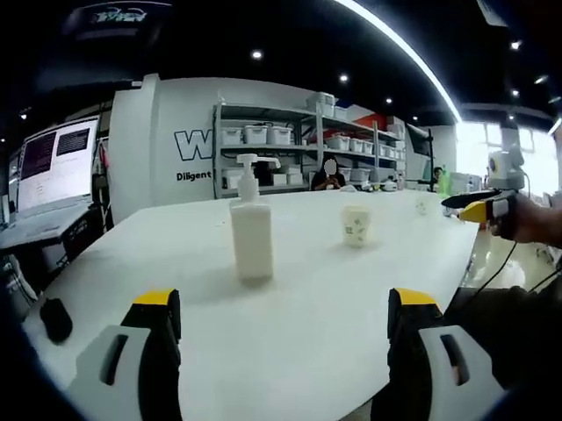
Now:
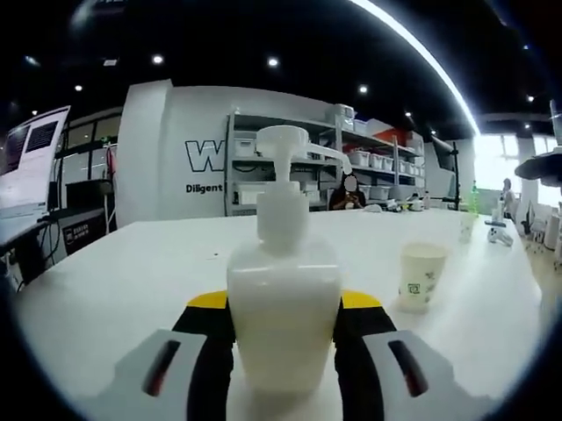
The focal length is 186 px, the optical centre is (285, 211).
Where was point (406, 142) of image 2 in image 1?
[386, 127]
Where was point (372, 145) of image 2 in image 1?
[353, 129]
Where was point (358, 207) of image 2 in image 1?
[337, 188]
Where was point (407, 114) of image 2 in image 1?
[388, 101]
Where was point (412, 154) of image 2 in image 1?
[392, 139]
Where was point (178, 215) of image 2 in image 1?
[170, 203]
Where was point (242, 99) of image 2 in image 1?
[228, 89]
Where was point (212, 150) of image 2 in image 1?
[200, 139]
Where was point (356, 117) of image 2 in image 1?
[337, 103]
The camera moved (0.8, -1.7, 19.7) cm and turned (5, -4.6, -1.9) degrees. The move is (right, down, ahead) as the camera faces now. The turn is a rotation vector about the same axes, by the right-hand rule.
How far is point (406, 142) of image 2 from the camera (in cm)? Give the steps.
Same point in image 1: (386, 127)
Lens distortion: too large to triangulate
Estimated depth ≈ 390.9 cm
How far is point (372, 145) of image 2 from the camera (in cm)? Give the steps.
Same point in image 1: (353, 129)
Lens distortion: too large to triangulate
Estimated depth ≈ 334.9 cm
